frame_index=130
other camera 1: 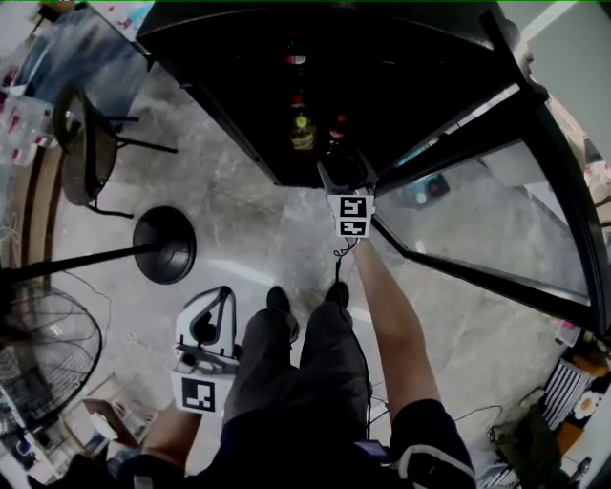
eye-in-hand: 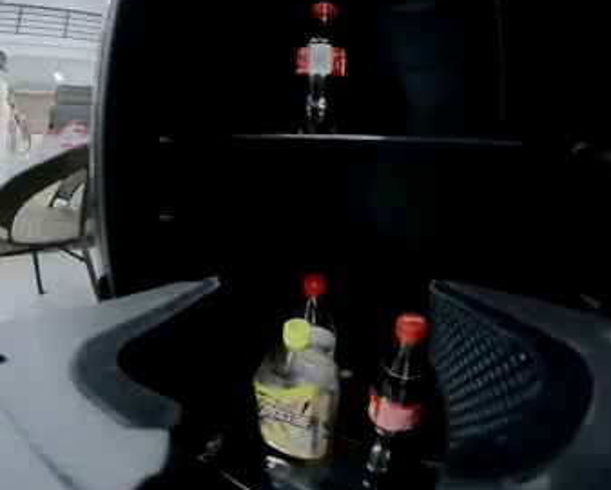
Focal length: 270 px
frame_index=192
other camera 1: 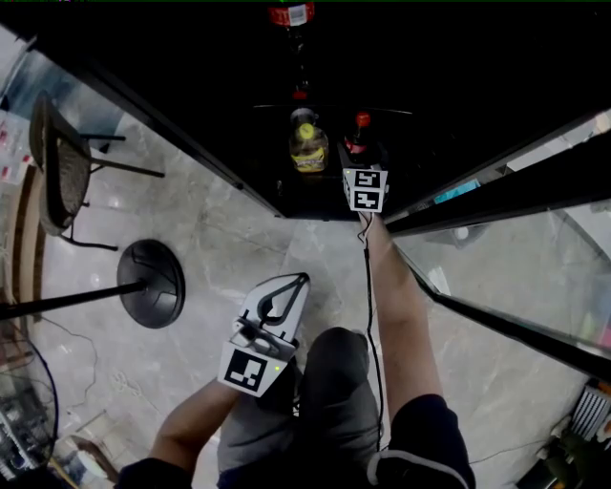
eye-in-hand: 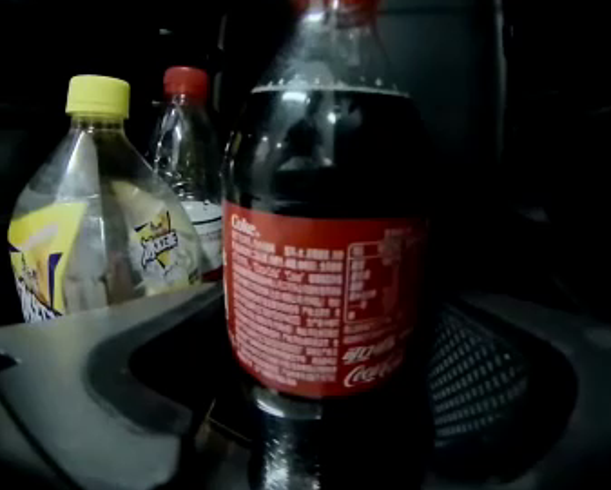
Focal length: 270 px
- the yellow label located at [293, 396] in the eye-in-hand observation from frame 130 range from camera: 0.330m
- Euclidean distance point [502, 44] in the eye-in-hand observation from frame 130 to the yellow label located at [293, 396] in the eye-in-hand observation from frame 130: 0.560m
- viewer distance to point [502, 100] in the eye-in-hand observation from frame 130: 0.307m
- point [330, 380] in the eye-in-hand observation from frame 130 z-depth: 0.352m
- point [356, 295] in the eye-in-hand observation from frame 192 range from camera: 0.075m
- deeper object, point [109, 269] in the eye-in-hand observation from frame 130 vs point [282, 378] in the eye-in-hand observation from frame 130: point [282, 378] in the eye-in-hand observation from frame 130
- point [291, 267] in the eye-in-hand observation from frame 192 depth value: 0.075m
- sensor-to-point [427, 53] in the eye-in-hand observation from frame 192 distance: 0.187m
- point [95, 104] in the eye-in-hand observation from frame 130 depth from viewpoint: 0.173m
